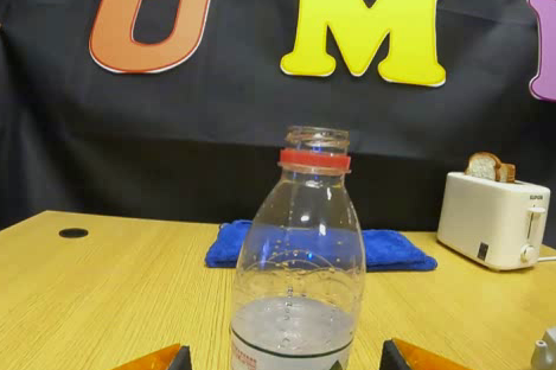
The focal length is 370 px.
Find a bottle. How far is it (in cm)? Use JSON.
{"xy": [300, 269], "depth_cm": 13.7}
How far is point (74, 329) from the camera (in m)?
0.277
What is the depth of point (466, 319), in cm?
35.9
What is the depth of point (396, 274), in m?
0.498
